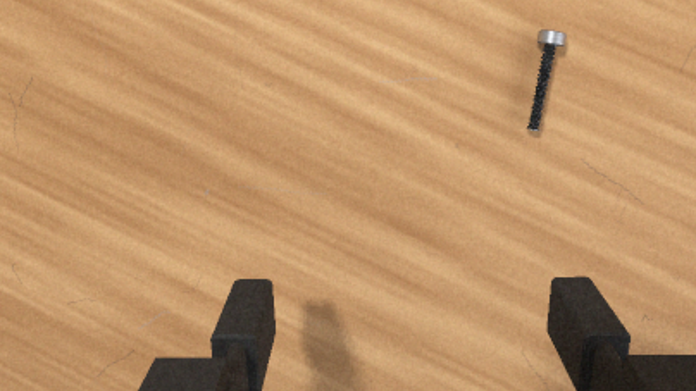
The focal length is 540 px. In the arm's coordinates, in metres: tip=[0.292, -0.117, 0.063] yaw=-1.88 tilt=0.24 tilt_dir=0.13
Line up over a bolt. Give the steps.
Bolt: pixel (546, 59)
Spot straight below the gripper: (413, 261)
Offset right in the picture: about 0.037 m
Offset up in the picture: about 0.060 m
Picture right, in the arm's axes = (cos(yaw), sin(yaw)) = (cos(-1.88), sin(-1.88)) = (-0.304, -0.953)
Picture up, in the arm's axes = (-sin(yaw), cos(yaw)) = (0.953, -0.304)
Move = offset right * picture right + offset up * picture up = 0.037 * (-0.304, -0.953) + 0.060 * (0.953, -0.304) = (0.046, -0.054) m
New position = tip + move = (0.292, -0.117) + (0.046, -0.054) = (0.338, -0.171) m
Distance to move = sqrt(0.046^2 + (-0.054)^2) = 0.071 m
Already lined up (within 0.02 m)? 0.071 >= 0.02, so no
